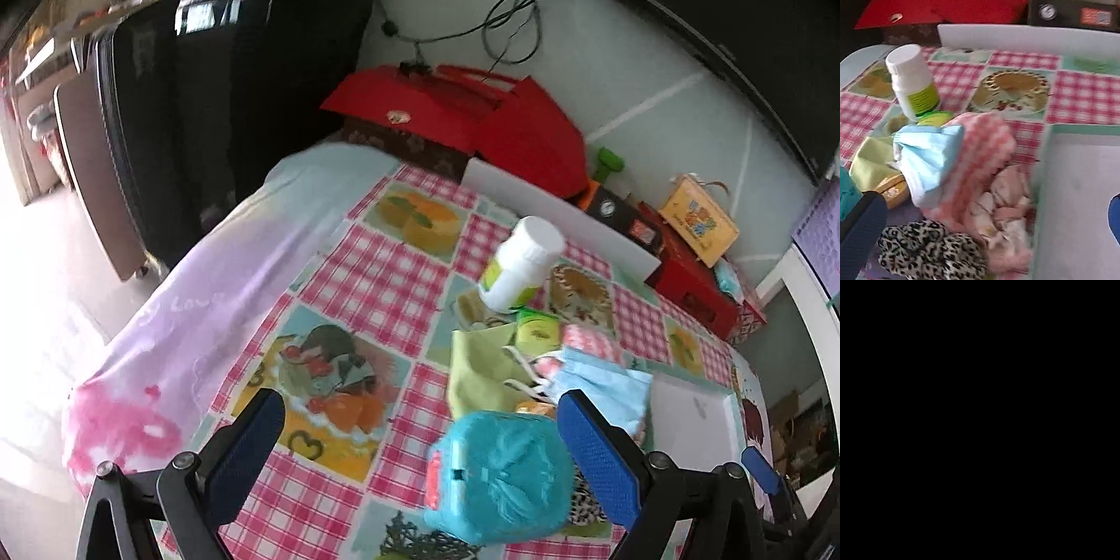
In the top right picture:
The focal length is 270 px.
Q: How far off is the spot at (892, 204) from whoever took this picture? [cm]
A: Estimated at 24.8 centimetres.
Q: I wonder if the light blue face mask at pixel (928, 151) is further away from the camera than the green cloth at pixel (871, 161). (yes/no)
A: no
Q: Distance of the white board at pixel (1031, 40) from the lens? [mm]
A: I'd say 495 millimetres.
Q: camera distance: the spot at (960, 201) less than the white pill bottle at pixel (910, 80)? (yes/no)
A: yes
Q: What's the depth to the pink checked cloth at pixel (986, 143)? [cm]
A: It's 27.8 centimetres away.
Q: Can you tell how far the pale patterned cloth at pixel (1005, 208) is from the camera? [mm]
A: The pale patterned cloth at pixel (1005, 208) sits about 234 millimetres away.
